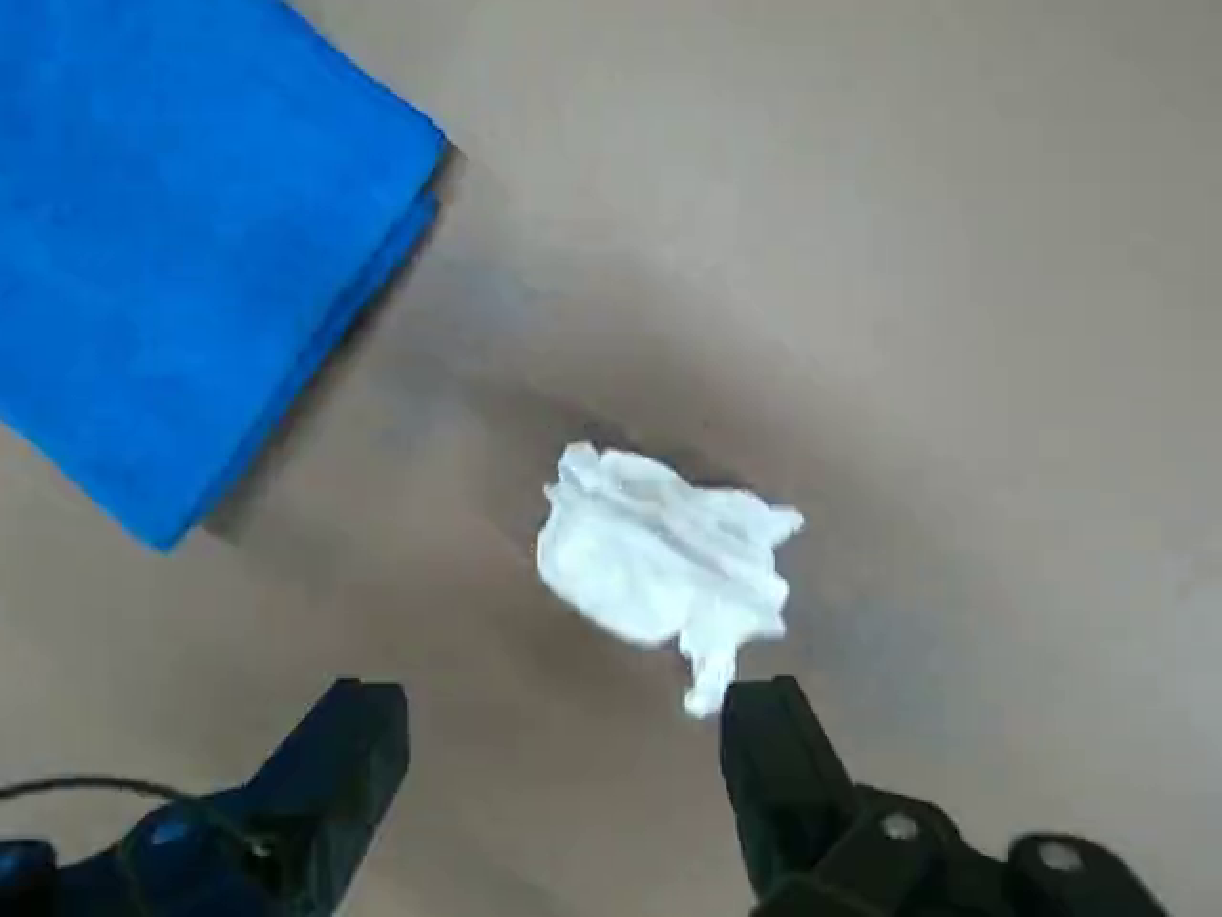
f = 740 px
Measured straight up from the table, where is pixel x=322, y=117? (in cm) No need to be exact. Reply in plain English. It's 2 cm up.
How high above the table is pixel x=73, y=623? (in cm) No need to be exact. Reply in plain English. Its height is 0 cm.
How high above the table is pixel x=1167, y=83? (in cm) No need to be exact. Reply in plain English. It's 0 cm up.
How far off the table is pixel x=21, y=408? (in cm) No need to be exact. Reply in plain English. It's 3 cm up.
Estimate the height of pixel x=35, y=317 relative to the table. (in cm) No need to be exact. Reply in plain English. Its height is 3 cm.
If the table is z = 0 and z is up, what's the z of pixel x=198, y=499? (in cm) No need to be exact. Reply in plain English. It's 3 cm up.
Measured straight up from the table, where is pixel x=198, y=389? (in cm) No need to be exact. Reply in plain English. It's 3 cm up.
